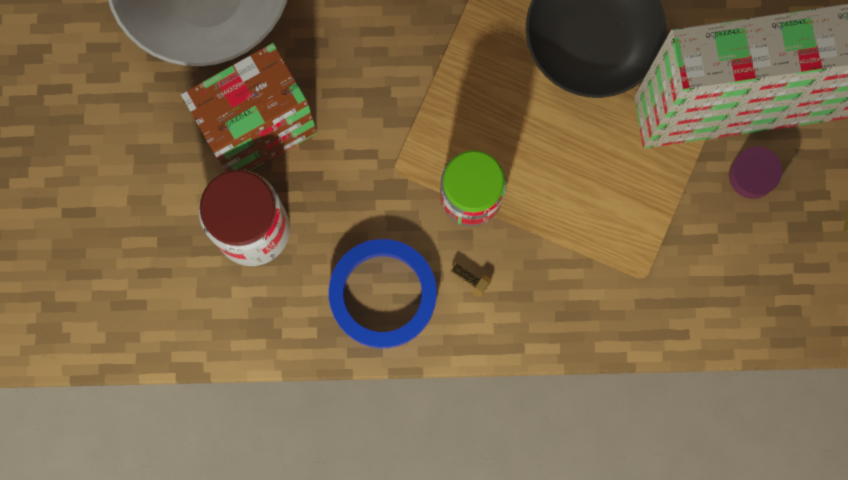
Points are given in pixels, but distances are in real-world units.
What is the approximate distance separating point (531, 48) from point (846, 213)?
0.347 m

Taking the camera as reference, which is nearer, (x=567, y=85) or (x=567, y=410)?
(x=567, y=85)

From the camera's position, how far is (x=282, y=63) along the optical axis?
64.26 inches

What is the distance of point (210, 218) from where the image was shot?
1627 millimetres

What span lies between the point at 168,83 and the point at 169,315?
0.230 m

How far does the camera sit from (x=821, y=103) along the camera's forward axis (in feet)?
5.502

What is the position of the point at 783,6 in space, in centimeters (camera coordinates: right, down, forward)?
(35.7, -23.2, 180.4)

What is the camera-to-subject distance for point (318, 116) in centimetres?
178.9

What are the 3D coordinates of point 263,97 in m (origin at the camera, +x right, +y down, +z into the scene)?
(-0.144, -0.128, 1.628)

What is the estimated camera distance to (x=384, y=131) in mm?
1787

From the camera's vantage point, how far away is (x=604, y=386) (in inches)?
98.99

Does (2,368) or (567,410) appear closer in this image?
(2,368)

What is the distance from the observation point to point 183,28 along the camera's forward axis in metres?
1.795

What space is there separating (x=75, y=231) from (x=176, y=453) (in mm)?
788

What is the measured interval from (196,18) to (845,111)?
0.639 m

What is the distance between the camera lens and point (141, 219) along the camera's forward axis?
5.828ft
